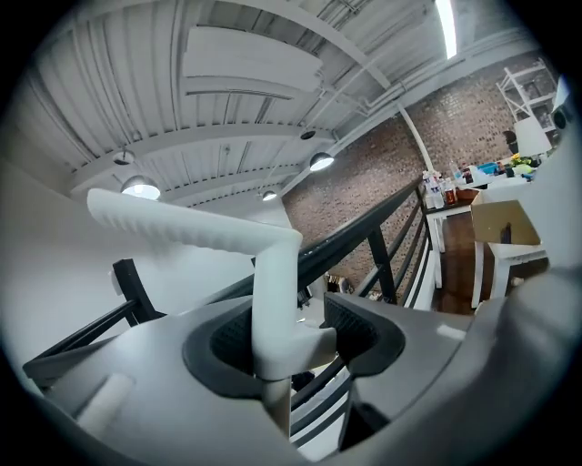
proximity winner the surface at (206, 176) vs the surface at (185, 137): the surface at (185, 137)
the surface at (255, 134) camera range: 7.0 feet
the surface at (290, 119)/the surface at (181, 189) farther from lens: the surface at (181, 189)
distance from camera to the surface at (351, 158): 10.9 feet
the surface at (364, 209) depth (from camera): 11.7 feet
